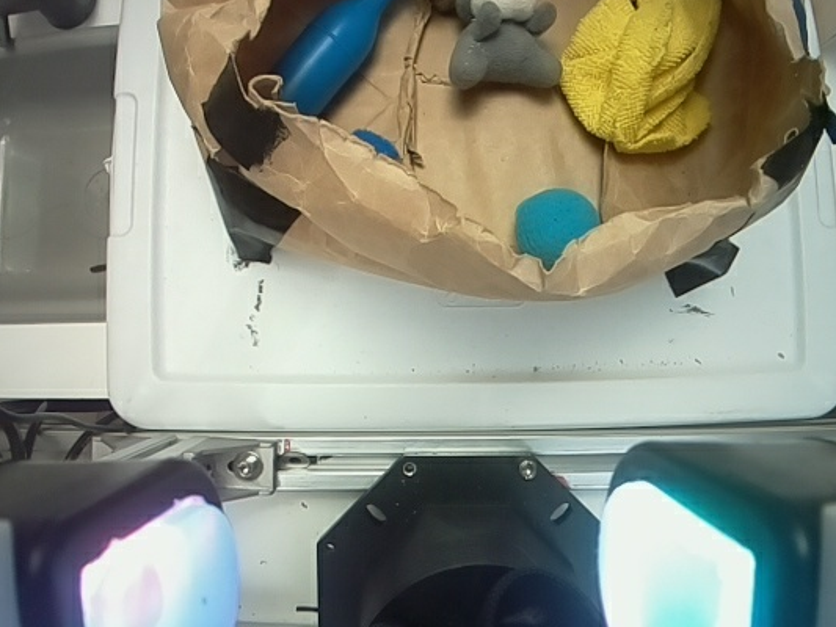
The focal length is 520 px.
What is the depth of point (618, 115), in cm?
24.8
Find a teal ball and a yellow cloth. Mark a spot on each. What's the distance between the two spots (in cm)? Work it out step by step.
Teal ball: at (557, 215), depth ≈ 24.1 cm
Yellow cloth: at (634, 58), depth ≈ 24.1 cm
Offset across the image ≈ 8.6 cm
Depth offset = 24.1 - 24.1 = 0.0 cm
Distance = sqrt(offset across the image^2 + depth offset^2) = sqrt(8.6^2 + 0.0^2) = 8.6 cm
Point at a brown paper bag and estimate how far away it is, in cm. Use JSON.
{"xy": [300, 184], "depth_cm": 17.0}
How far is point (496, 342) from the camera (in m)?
0.276
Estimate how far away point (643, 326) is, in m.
0.275
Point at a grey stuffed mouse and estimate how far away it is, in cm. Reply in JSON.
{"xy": [497, 49], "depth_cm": 25.4}
